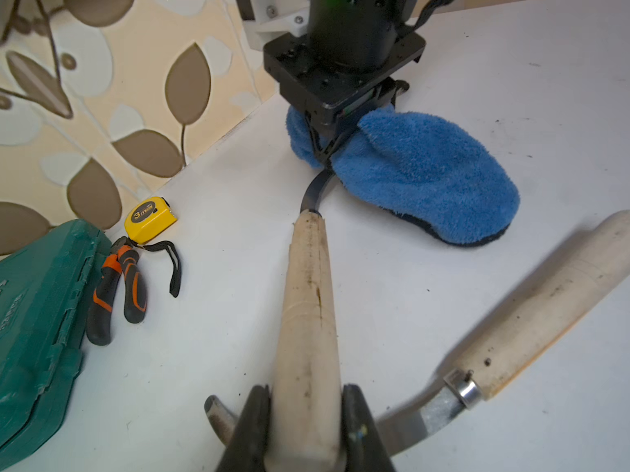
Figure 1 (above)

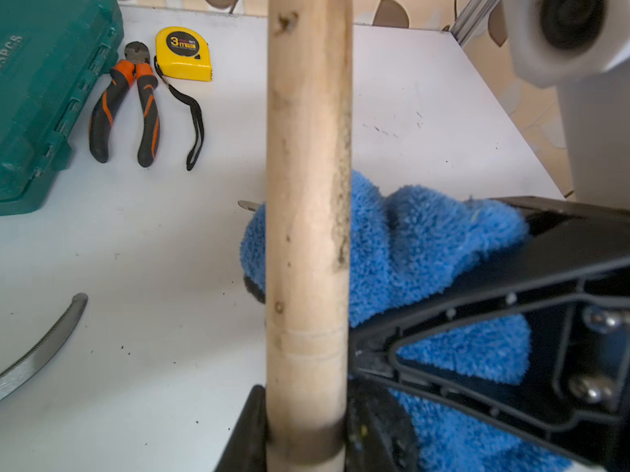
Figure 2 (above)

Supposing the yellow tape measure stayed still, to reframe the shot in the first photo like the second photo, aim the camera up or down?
Down
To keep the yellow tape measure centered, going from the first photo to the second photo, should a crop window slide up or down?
Up
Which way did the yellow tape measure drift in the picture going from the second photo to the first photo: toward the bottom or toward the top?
Toward the bottom
